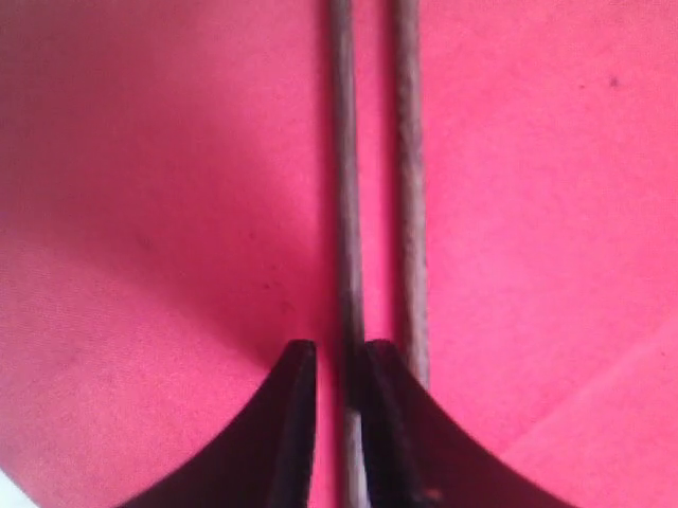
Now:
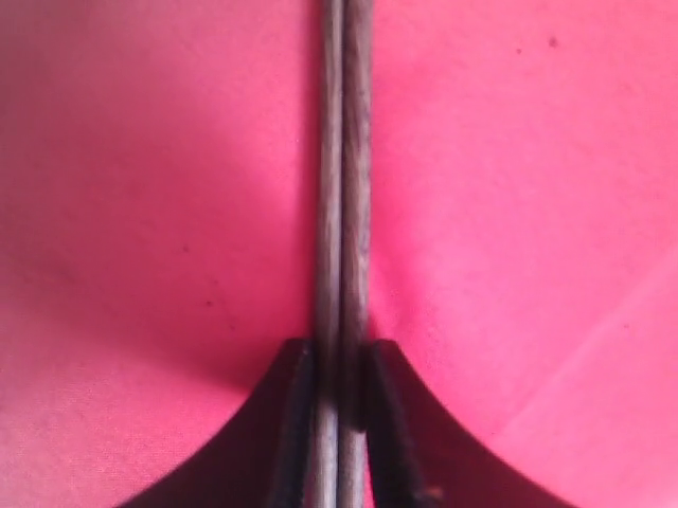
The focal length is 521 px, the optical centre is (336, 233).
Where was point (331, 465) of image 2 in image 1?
hidden
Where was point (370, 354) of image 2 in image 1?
on the gripper
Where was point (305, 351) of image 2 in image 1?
on the gripper
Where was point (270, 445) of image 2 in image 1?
on the gripper
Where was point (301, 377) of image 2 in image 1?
on the gripper
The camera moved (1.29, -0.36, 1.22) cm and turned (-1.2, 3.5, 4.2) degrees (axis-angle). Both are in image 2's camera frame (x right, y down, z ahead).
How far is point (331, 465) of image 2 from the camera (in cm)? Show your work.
Same point in image 1: hidden, so can't triangulate
Depth by eye ≈ 11.8 cm
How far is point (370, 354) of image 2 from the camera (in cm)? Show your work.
Same point in image 1: it moves with the camera, so can't triangulate
Depth by eye ≈ 10.9 cm
